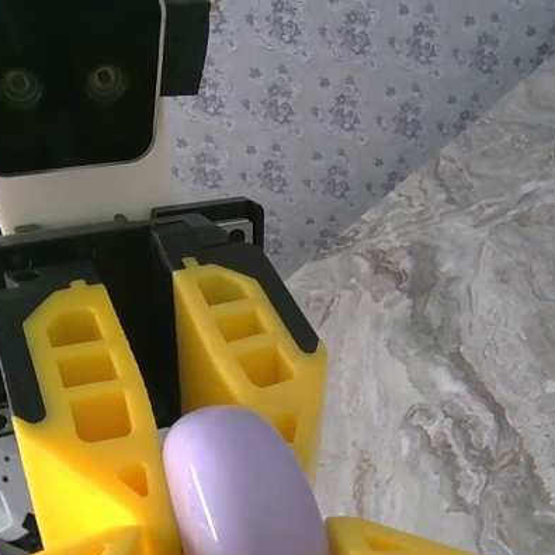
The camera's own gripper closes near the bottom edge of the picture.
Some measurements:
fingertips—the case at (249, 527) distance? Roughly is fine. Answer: 2cm
